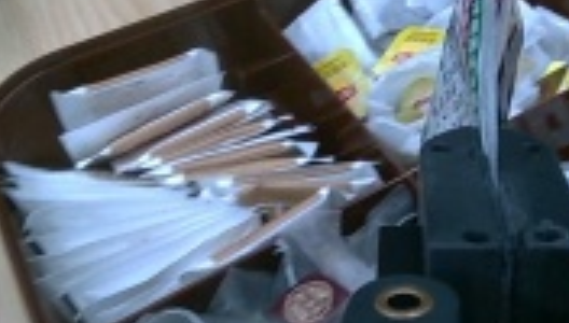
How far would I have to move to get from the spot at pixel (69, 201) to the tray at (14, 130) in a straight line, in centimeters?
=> Approximately 5.1 cm
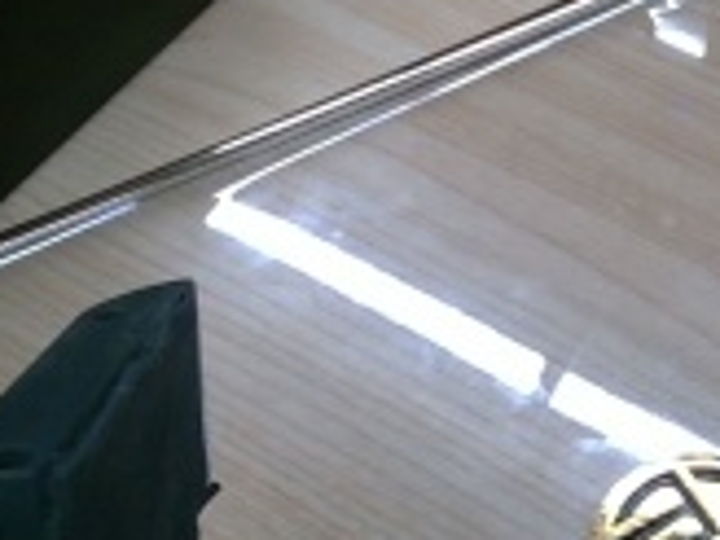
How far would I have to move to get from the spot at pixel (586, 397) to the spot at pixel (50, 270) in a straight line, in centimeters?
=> Approximately 10.9 cm
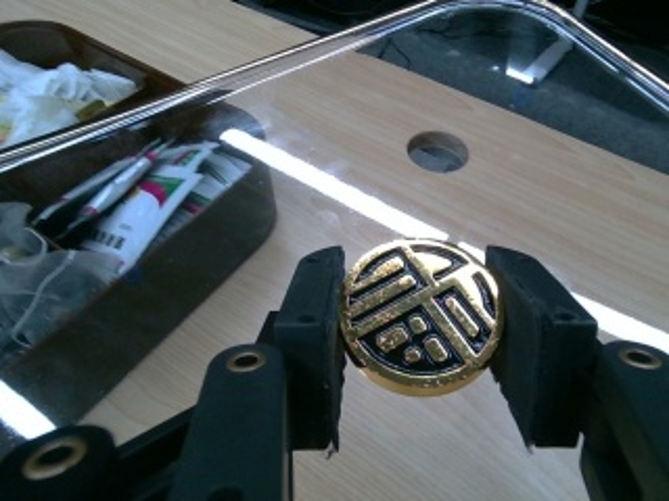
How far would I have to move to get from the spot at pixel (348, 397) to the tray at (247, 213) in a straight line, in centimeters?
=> Approximately 12.0 cm
